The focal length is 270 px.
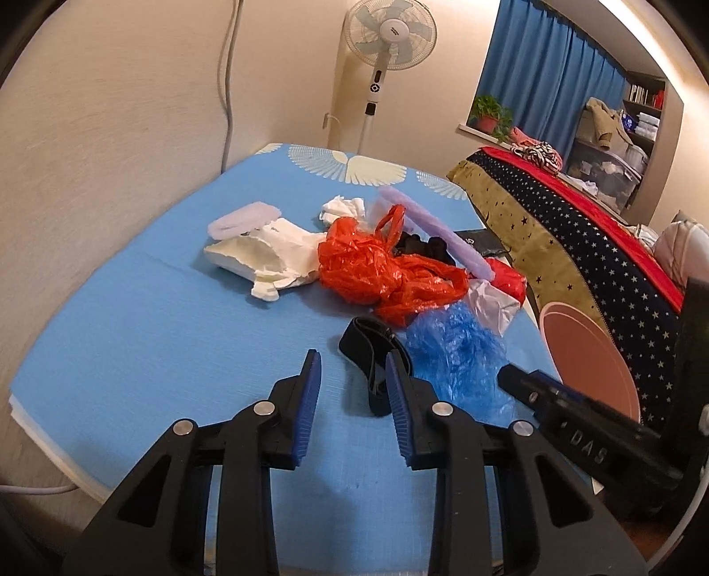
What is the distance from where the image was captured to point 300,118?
30.18 inches

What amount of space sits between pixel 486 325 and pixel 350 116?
5.122 feet

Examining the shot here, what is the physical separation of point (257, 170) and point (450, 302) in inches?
15.57

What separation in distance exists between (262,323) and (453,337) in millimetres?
142

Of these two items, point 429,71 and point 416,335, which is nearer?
point 416,335

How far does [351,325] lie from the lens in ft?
0.597

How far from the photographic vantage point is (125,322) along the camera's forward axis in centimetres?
15.5

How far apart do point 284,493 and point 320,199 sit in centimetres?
36.8

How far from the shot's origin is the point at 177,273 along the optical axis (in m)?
0.209

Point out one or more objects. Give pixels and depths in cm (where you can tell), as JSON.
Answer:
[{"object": "blue table mat", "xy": [133, 337], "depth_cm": 14.9}, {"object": "standing fan", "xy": [386, 40]}, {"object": "star-patterned blanket", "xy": [597, 239]}, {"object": "wall cable", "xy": [228, 79]}, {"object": "black band", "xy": [367, 349]}, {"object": "orange plastic bag", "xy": [376, 270], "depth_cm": 20.5}]

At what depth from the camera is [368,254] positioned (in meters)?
0.211

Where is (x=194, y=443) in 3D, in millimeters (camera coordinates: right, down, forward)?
(-47, 45, 60)

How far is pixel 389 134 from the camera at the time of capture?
142.6cm

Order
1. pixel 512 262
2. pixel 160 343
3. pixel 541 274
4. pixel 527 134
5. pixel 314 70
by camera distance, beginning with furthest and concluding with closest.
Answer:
1. pixel 527 134
2. pixel 314 70
3. pixel 512 262
4. pixel 541 274
5. pixel 160 343

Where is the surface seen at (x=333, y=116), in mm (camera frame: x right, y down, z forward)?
(-125, -1013, 1368)

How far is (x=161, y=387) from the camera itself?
0.435 ft

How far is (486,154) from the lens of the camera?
3.131 feet

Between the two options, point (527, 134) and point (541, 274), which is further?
point (527, 134)
